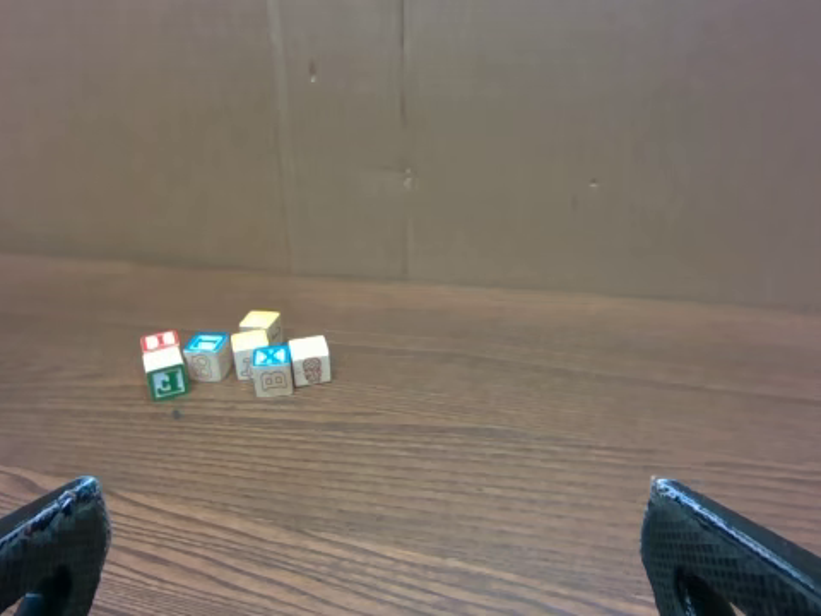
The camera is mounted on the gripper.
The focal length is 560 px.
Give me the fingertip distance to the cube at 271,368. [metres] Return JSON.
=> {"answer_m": 0.354}
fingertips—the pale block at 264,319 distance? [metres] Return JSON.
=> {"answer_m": 0.429}
